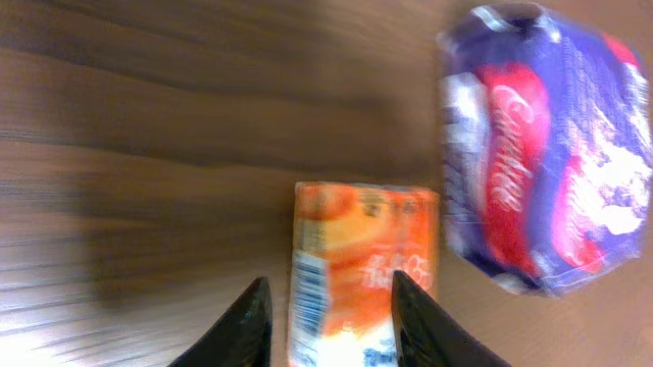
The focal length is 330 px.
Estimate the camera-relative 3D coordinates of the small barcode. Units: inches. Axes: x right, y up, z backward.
(-0.2, -1.5, -4.3)
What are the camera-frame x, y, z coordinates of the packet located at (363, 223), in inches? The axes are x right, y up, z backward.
(0.5, -0.5, -4.3)
